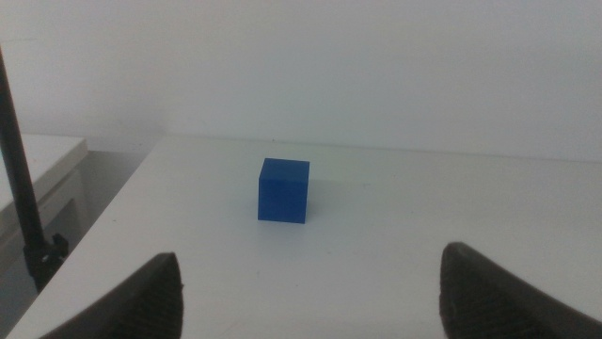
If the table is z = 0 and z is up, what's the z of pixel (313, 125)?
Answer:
32 mm
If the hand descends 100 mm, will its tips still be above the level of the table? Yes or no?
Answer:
yes
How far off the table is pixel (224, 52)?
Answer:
131 mm
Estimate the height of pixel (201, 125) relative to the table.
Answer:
21 mm
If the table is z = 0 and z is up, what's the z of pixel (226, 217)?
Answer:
0 mm
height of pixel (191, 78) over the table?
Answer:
92 mm
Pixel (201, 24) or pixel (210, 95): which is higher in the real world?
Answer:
pixel (201, 24)
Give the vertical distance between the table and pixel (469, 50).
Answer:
154 mm
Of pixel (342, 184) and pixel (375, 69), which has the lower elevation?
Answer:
pixel (342, 184)
